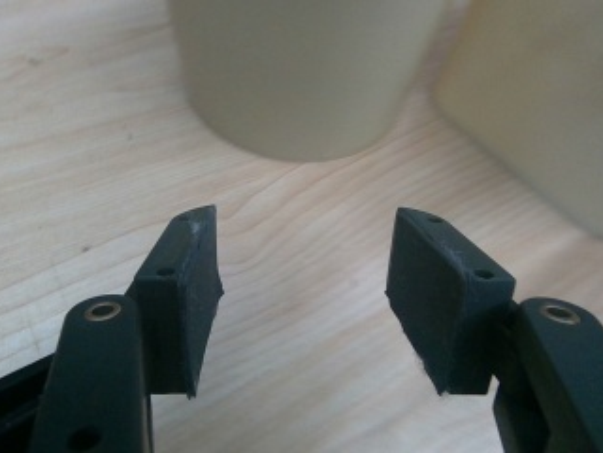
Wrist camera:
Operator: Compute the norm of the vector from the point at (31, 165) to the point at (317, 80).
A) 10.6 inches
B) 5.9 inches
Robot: B
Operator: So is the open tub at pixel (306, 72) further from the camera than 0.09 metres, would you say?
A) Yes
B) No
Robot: A
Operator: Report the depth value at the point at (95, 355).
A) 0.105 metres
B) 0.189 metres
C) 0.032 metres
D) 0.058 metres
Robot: D
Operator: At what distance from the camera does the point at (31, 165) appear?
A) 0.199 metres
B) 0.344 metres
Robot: A
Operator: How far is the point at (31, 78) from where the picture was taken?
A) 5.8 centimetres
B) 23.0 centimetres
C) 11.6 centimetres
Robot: B
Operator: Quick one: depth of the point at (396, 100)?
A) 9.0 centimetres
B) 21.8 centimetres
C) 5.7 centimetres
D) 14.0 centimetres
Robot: B
